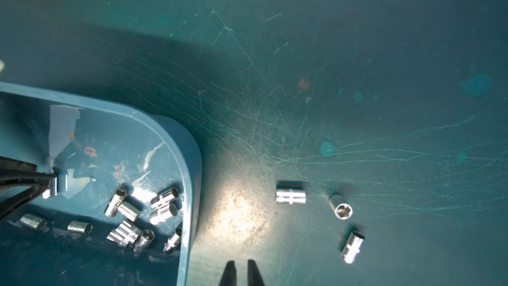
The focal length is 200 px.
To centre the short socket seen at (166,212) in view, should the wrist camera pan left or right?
Left.

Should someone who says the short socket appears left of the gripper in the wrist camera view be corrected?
No.

